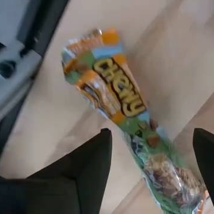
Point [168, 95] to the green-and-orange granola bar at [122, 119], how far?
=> Roughly 31 millimeters.
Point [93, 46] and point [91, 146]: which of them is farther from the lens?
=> Point [93, 46].
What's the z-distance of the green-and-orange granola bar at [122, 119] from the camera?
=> Roughly 110 millimeters.
